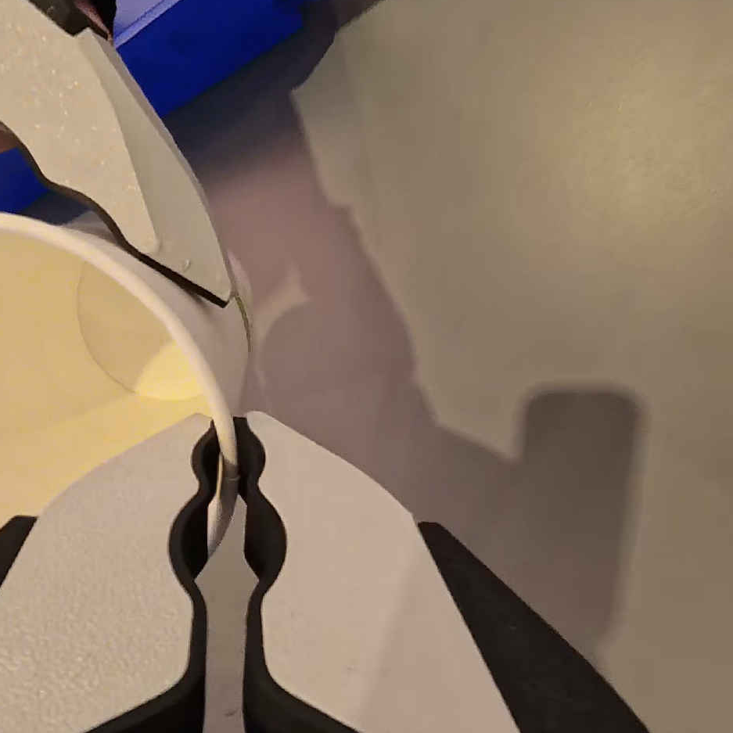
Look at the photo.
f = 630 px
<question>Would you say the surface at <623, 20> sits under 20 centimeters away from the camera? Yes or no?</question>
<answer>no</answer>
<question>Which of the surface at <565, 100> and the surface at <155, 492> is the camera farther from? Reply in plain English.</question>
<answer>The surface at <565, 100> is farther.</answer>
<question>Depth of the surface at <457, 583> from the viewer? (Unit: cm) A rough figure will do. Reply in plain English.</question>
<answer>Approximately 9 centimeters.</answer>
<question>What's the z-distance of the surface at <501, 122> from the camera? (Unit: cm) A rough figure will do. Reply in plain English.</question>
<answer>I'd say 34 centimeters.</answer>
